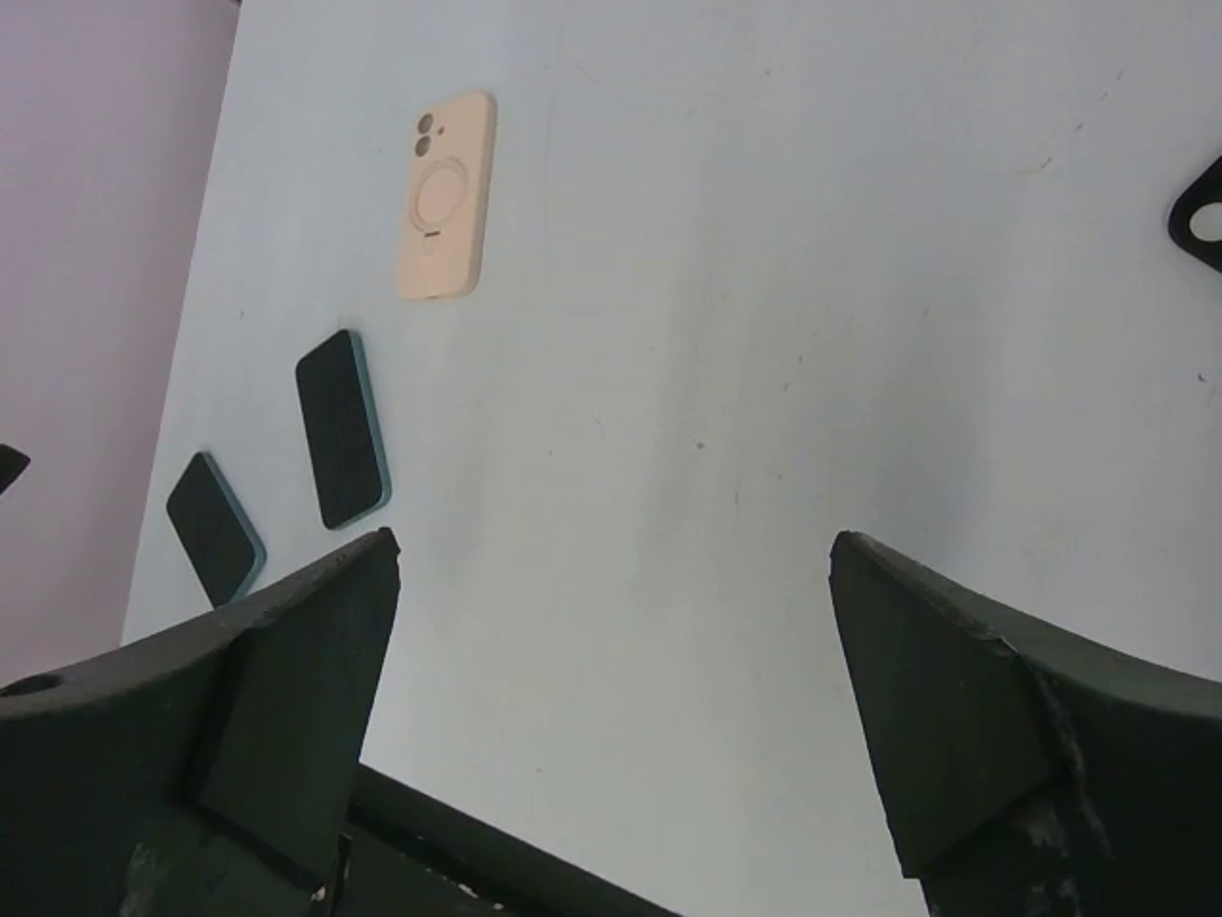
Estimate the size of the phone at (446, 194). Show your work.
Physical size ≈ 15.0 cm
Endpoints: (435, 296), (457, 98)
Apparent size = √((457 − 435)² + (296 − 98)²) = 199 px
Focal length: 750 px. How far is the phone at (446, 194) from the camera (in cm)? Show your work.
Depth = focal length × physical size ÷ apparent size = 750 × 15.0 ÷ 199 = 56.5 cm
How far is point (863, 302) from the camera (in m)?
0.38
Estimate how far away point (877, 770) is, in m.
0.12
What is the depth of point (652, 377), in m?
0.44
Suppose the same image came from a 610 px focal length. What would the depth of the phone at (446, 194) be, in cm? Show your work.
Depth = focal length × physical size ÷ apparent size = 610 × 15.0 ÷ 199 = 46.0 cm
